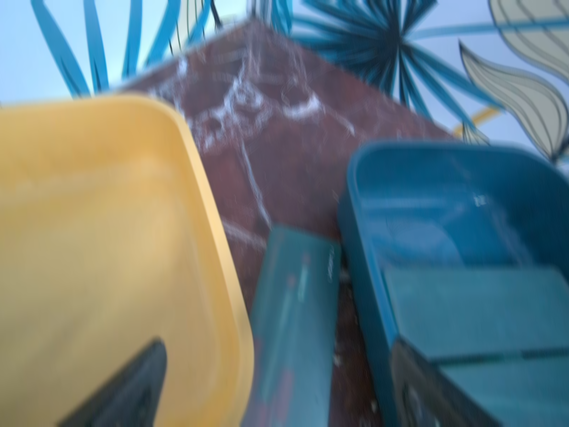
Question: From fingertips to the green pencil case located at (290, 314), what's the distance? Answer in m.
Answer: I'd put it at 0.098 meters.

